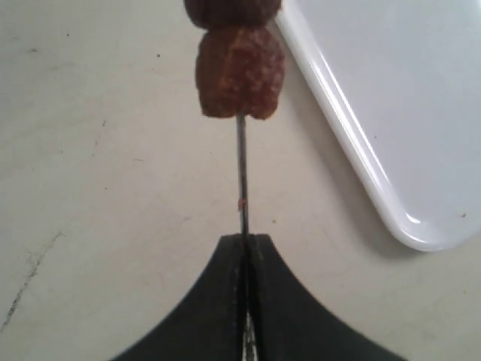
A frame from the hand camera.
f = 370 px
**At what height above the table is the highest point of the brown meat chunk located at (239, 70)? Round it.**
Approx. 0.13 m

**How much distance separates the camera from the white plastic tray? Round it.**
Approx. 0.23 m

